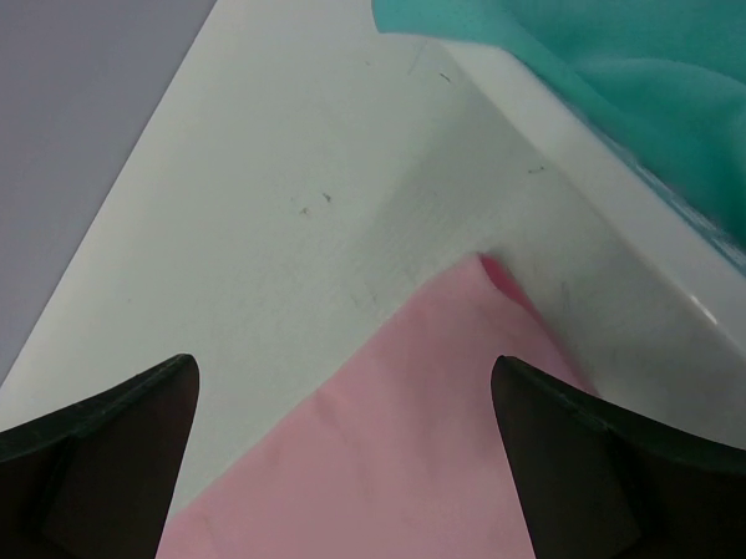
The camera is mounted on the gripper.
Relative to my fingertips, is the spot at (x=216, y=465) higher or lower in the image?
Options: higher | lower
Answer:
lower
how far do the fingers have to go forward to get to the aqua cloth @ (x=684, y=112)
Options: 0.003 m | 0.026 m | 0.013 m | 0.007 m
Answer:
0.026 m
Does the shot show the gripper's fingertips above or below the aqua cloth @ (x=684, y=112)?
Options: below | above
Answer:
below
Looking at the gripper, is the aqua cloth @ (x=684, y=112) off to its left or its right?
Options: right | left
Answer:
right
